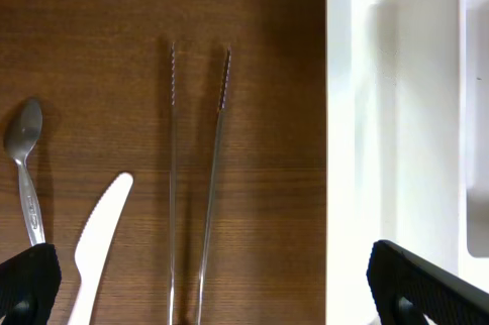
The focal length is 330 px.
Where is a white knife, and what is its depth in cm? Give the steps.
Position in the image: (92, 248)
Edges: (78, 242), (107, 251)
Size in pixels = √((107 − 78)² + (251 − 242)²) = 30 px
Real size ≈ 2.2 cm
Distance from the camera = focal length × real size ÷ size in pixels = 330 × 2.2 ÷ 30 = 24.2 cm
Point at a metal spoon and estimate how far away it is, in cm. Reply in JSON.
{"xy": [25, 127], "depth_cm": 23.4}
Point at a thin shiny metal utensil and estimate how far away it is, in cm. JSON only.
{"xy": [227, 63], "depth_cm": 24.8}
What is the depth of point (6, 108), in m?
0.234
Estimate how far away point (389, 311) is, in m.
0.085
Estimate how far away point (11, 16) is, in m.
0.235
